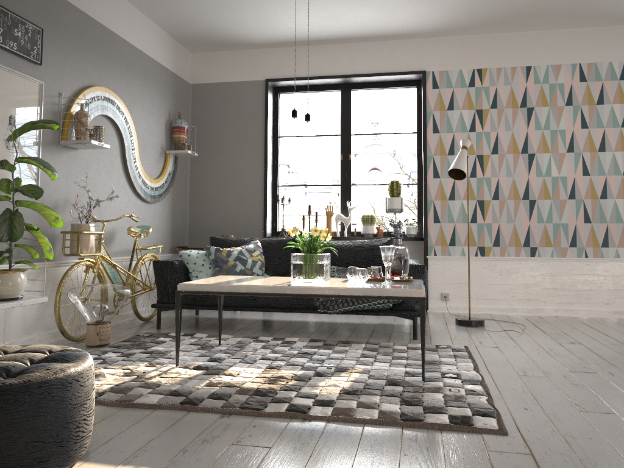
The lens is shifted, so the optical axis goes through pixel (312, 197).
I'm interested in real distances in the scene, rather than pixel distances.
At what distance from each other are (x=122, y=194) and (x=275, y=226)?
194 cm

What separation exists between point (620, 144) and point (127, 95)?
16.2 ft

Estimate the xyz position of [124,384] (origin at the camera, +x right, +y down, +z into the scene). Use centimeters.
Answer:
(-97, 97, 279)

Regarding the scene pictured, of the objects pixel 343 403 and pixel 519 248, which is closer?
pixel 343 403

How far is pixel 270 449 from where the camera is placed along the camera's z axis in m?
2.01

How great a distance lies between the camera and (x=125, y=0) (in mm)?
5054

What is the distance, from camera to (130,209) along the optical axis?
16.8ft

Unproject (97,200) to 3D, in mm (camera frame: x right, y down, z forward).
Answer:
(-1722, 24, 4322)

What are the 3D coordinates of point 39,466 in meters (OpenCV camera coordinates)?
(-0.85, 0.84, 1.68)

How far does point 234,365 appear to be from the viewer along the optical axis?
3.20 metres

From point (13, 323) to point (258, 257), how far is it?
198 cm

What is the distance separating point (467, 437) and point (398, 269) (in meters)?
1.42

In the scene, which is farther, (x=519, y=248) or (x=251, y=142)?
(x=251, y=142)

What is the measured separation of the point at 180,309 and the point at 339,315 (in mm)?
2563

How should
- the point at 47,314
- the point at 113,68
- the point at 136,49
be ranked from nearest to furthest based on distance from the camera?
1. the point at 47,314
2. the point at 113,68
3. the point at 136,49

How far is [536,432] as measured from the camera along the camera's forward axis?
2.18 m

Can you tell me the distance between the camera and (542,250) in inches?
220

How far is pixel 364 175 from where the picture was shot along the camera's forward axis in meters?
37.1

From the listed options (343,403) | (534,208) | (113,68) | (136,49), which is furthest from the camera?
(534,208)

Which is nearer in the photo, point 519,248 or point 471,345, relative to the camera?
point 471,345

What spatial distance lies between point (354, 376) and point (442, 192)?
128 inches

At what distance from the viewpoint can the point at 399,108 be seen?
1457 inches

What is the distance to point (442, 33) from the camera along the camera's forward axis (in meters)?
5.85
